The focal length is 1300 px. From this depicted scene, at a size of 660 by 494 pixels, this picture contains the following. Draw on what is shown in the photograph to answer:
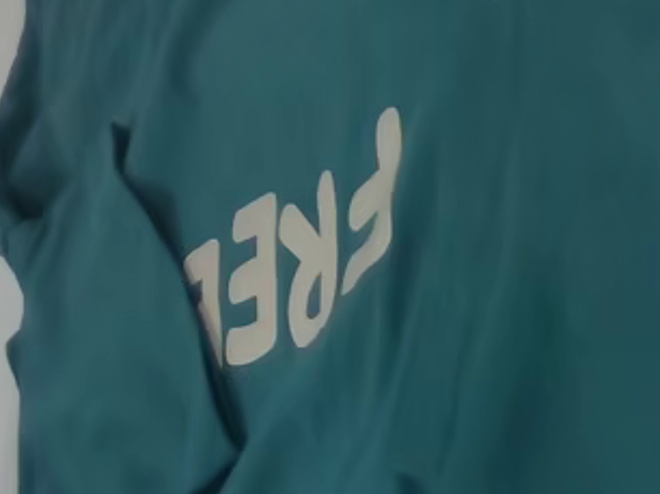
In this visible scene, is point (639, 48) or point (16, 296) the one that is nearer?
point (639, 48)

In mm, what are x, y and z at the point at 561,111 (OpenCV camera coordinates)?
(53, -31, 297)

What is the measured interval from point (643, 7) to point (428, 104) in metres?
0.081

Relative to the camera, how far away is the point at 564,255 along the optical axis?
0.945ft

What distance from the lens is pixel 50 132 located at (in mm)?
613

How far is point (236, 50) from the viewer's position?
18.04 inches

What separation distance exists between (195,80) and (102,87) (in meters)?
0.098

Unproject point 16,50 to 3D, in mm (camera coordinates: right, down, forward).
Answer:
(-152, -95, 678)

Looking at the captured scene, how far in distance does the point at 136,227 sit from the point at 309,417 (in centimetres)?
15.3

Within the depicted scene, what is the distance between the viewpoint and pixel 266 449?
1.303 feet

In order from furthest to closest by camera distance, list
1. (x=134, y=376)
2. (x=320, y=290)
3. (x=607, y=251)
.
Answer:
1. (x=134, y=376)
2. (x=320, y=290)
3. (x=607, y=251)

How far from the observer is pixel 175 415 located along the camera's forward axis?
454 mm

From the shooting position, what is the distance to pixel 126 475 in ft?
1.578

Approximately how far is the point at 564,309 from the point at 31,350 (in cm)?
34.7

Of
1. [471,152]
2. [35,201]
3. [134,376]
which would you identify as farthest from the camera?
[35,201]

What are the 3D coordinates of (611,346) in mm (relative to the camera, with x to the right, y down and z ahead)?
(59, 21, 270)

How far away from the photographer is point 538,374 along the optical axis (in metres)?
0.289

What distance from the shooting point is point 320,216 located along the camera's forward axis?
394mm

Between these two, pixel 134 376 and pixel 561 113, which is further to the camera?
pixel 134 376

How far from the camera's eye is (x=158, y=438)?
46.3 centimetres

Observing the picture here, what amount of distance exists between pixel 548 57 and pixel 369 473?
0.389 ft

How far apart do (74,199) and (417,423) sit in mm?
282

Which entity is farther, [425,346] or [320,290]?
[320,290]
